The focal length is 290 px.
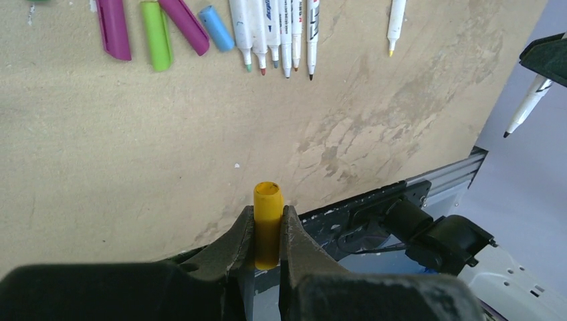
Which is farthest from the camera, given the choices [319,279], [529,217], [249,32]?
[529,217]

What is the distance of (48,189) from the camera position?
205 mm

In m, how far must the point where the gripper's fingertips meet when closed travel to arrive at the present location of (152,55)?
0.13

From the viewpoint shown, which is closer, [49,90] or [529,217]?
[49,90]

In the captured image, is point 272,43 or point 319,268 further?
point 272,43

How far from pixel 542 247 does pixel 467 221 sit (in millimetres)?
303

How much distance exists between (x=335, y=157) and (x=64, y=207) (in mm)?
277

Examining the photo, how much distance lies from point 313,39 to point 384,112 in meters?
0.16

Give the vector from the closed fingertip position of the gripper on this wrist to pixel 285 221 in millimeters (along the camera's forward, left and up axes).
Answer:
(-32, -6, 1)

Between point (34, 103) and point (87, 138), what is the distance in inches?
1.38

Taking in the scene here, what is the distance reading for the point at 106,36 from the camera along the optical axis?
17.4 centimetres

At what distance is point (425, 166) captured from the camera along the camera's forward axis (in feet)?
1.69

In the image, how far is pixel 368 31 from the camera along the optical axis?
0.949 feet

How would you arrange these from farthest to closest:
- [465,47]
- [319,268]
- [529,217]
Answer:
[529,217] → [465,47] → [319,268]

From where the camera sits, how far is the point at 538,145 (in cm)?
54.3

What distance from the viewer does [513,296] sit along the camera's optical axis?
0.33 metres

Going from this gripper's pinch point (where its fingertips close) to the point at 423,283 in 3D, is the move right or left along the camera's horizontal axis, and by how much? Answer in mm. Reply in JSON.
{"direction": "right", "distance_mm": 23}

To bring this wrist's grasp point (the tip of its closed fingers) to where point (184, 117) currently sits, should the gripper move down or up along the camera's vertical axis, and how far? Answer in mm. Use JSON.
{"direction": "up", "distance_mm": 61}

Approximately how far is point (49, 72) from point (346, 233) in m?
0.40

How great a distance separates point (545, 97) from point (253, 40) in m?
0.58

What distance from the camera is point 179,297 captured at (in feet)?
0.12

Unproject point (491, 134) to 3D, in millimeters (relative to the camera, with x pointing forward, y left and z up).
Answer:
(609, -435, 63)

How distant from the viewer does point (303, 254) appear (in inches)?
3.31

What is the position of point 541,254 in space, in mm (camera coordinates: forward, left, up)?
(570, -509, -182)

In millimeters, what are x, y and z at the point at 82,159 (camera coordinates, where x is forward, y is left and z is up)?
(207, 149, 3)

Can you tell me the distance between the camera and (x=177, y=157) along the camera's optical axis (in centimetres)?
24.7
